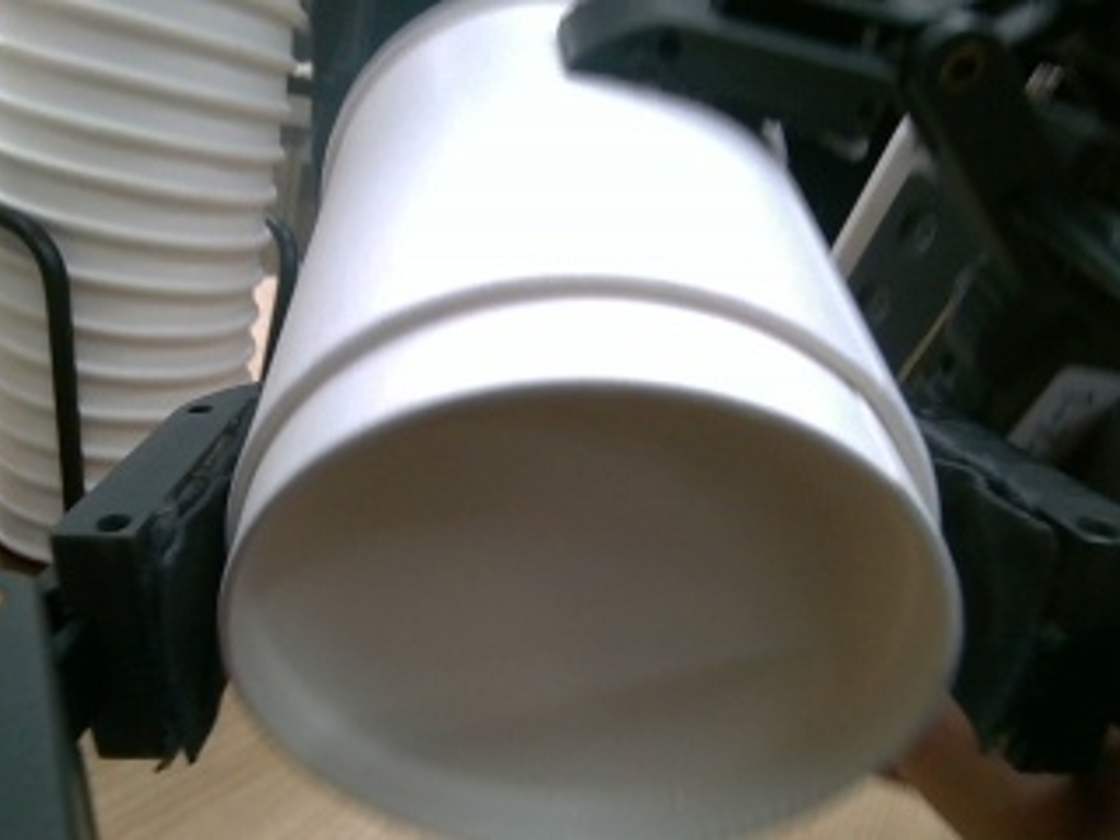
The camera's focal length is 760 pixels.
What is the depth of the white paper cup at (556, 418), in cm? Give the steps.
Real size ≈ 5.9 cm
Opposite edges: (257, 418), (908, 418)
Size in pixels = 908 - 257 = 651 px
Distance from the camera = focal length × real size / size in pixels = 760 × 5.9 / 651 = 6.9 cm
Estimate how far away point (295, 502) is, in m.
0.068
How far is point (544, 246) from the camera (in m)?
0.066
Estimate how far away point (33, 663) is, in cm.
6.1
